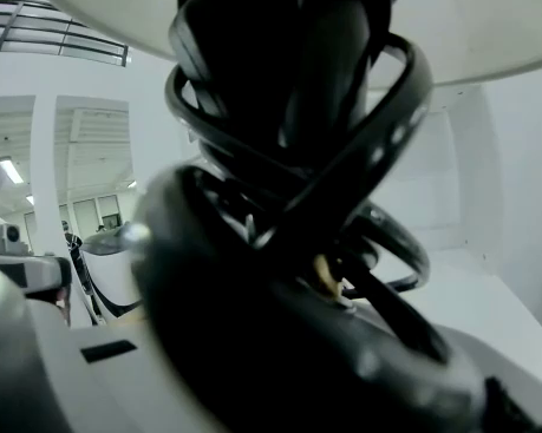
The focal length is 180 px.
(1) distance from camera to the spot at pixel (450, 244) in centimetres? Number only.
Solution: 46.6
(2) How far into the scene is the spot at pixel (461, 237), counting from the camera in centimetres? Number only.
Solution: 43.7
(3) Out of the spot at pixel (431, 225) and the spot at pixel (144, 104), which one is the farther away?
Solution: spot at pixel (144, 104)
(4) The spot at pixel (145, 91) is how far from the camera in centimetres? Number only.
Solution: 115.3
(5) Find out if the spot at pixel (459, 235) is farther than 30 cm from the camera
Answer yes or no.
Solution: Yes
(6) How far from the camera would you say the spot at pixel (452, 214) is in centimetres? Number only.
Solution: 46.1
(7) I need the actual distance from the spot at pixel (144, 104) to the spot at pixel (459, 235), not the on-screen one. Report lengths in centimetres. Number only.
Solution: 213.3
